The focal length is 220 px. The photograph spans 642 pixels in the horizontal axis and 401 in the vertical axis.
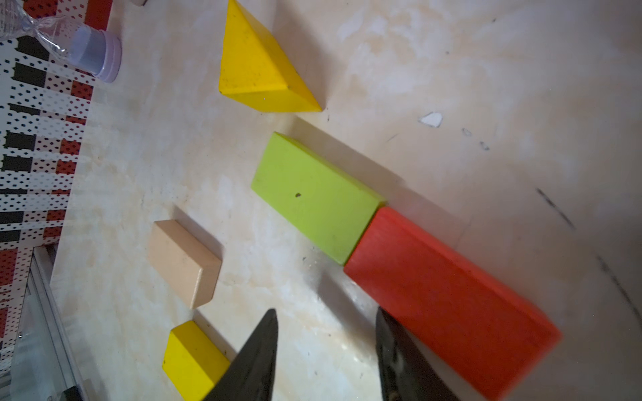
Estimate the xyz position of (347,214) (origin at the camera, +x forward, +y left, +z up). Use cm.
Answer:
(9.0, -1.0, -0.6)

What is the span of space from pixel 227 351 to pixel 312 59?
0.561 feet

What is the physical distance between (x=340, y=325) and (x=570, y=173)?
0.101 m

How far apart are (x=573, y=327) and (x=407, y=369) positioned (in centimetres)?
5.3

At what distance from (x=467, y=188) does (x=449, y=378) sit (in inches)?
2.68

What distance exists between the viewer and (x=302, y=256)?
4.65 inches

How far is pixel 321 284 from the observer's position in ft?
0.369

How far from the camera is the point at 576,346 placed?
0.230 feet

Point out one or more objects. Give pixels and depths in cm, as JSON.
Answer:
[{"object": "lime brick", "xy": [313, 197], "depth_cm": 9.7}, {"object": "red-orange brick", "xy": [451, 301], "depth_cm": 7.3}]

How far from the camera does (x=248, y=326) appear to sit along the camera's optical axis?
13.6 centimetres

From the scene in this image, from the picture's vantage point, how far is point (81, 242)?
26.1 centimetres

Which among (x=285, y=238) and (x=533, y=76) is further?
(x=285, y=238)

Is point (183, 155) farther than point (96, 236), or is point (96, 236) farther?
point (96, 236)

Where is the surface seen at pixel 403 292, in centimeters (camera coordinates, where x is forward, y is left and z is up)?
(8.0, -2.9, -3.2)

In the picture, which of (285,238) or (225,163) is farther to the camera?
(225,163)

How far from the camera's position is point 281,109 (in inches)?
4.57

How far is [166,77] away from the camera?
0.586 ft

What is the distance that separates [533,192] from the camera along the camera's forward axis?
7.5 cm
